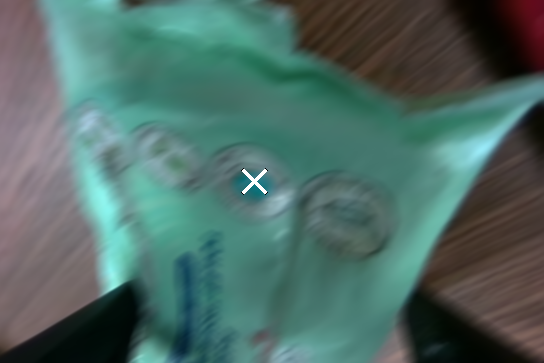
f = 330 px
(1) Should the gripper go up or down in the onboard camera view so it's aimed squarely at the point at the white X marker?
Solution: Up, as the camera sees it.
